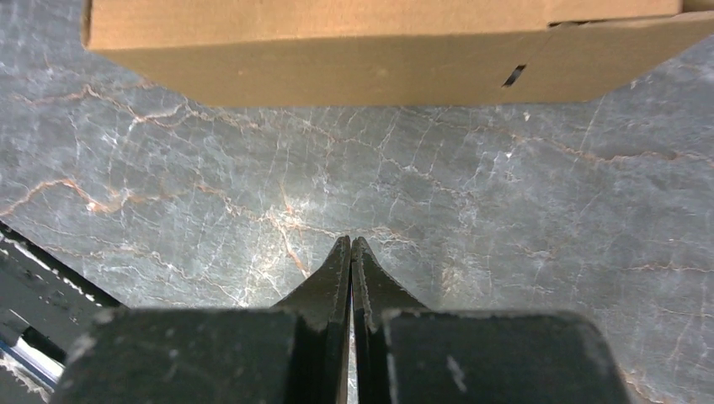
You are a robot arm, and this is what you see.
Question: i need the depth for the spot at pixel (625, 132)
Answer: 0.19 metres

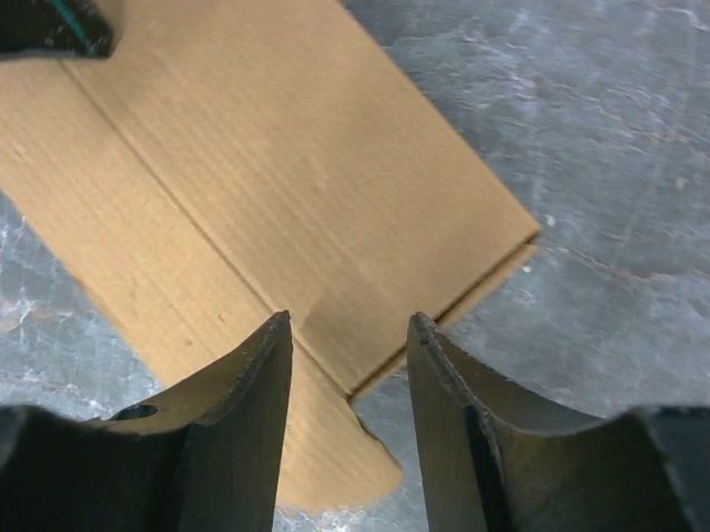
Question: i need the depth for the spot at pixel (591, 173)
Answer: 0.21 metres

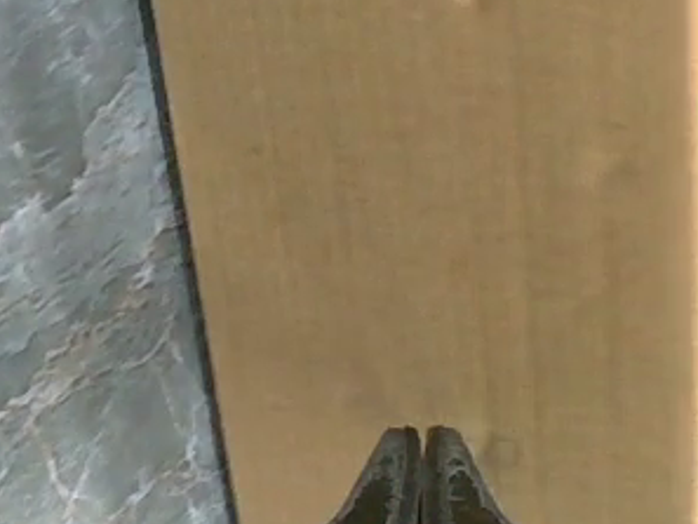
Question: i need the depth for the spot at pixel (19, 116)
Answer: 0.15 metres

